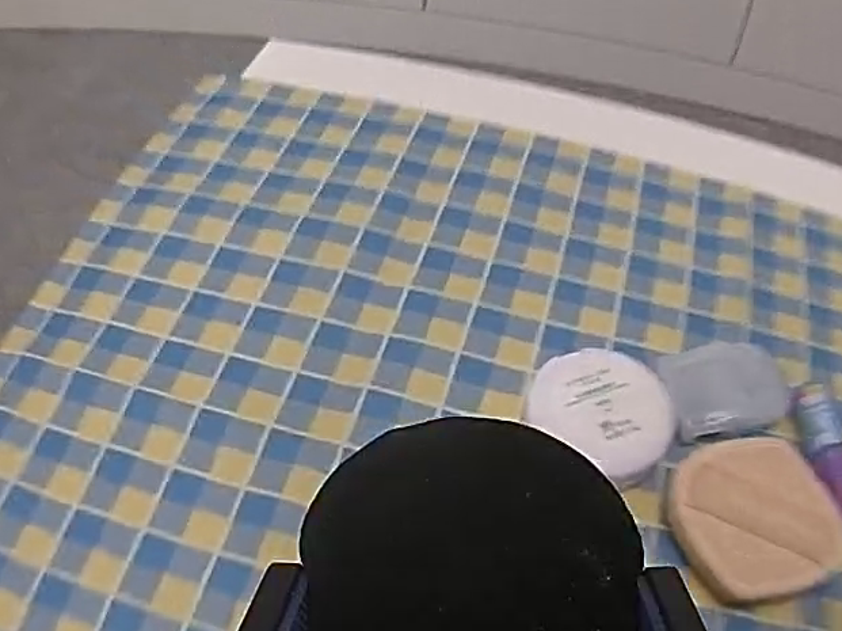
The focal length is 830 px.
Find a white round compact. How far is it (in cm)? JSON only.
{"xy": [598, 395], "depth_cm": 30.7}
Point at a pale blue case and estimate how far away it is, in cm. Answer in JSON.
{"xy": [724, 388], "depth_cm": 31.8}
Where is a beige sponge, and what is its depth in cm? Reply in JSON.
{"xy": [758, 524], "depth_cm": 27.8}
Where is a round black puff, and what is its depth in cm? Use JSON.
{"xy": [469, 589], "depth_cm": 11.6}
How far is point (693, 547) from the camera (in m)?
0.28
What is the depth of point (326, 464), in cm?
29.9
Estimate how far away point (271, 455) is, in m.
0.30
